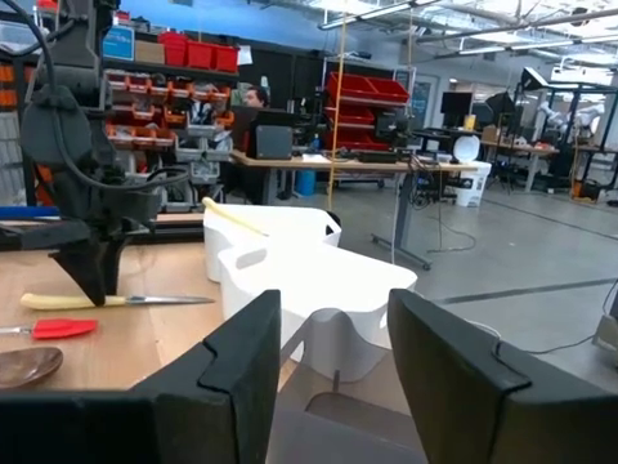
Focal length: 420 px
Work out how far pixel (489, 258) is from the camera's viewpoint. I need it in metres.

3.554 metres.

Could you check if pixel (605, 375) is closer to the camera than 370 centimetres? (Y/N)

Y.

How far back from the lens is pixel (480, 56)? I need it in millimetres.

5466 millimetres.

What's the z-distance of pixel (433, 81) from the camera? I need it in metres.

5.431 metres.

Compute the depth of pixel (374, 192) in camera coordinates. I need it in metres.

5.266 metres.

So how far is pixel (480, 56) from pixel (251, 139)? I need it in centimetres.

441.2 centimetres.

